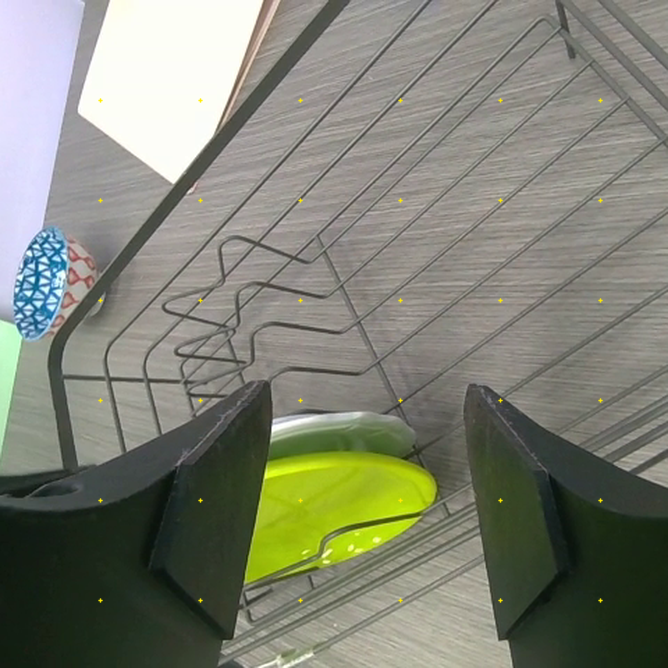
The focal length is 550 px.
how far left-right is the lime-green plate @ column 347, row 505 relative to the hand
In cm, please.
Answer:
Left: 1.1 cm.
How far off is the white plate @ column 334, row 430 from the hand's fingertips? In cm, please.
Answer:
9.3 cm.
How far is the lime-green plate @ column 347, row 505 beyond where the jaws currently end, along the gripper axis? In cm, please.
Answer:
2.6 cm.
